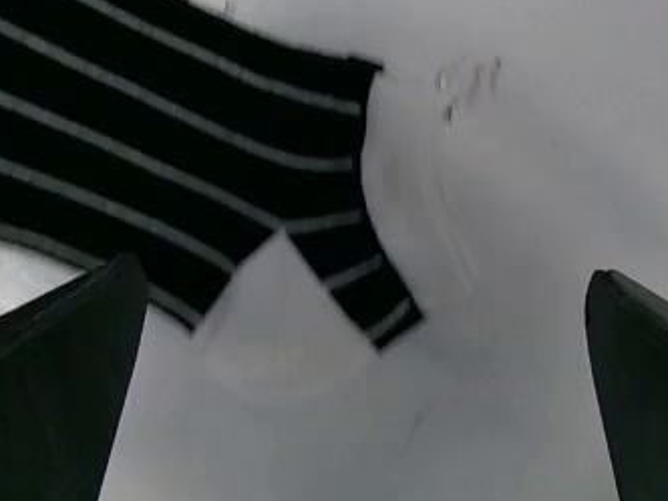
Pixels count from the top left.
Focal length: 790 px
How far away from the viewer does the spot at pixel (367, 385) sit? 9.7 in
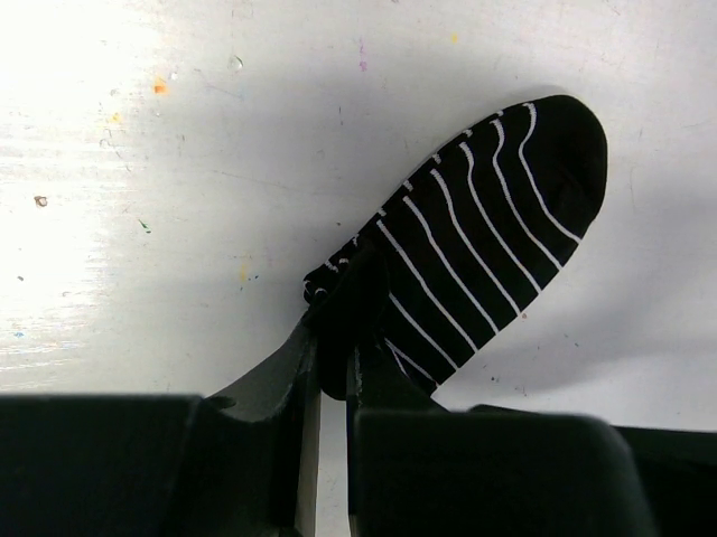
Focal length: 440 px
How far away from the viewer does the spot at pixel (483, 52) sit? 5.6 in
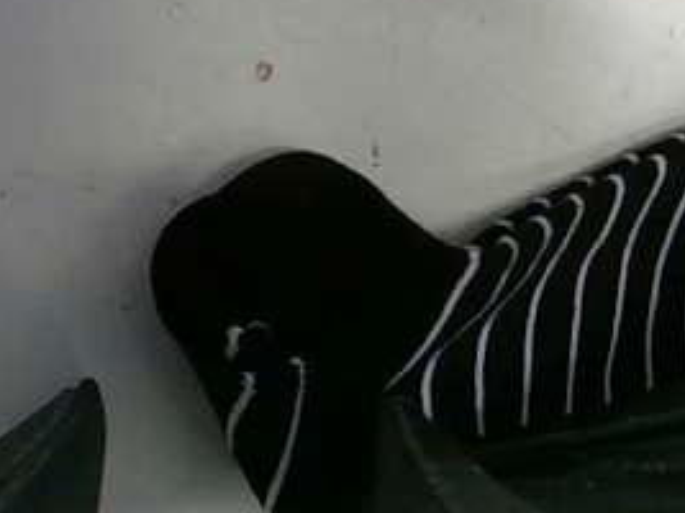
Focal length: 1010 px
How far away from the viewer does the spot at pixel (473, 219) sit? 7.1 in
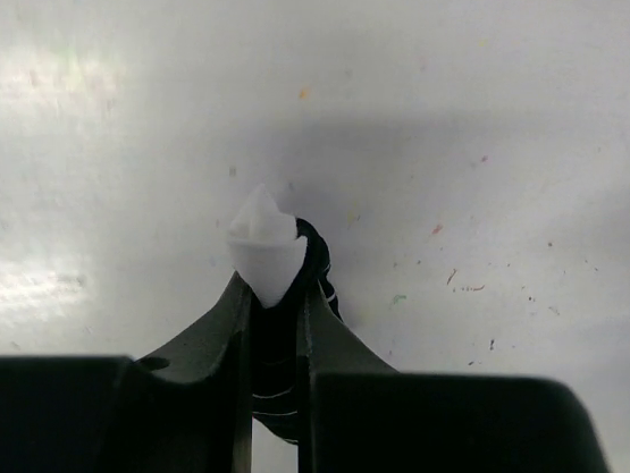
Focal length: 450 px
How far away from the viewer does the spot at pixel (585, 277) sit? 10.2 in
